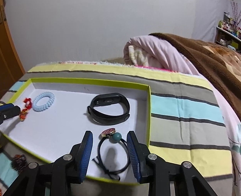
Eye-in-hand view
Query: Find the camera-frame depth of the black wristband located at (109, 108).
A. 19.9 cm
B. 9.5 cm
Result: A
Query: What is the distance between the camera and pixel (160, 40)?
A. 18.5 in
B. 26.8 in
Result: A
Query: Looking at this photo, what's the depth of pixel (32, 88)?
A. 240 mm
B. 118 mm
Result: A
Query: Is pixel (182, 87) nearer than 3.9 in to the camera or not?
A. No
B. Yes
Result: A
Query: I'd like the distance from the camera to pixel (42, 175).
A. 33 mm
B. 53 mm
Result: B
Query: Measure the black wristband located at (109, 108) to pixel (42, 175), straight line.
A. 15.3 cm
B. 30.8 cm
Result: A
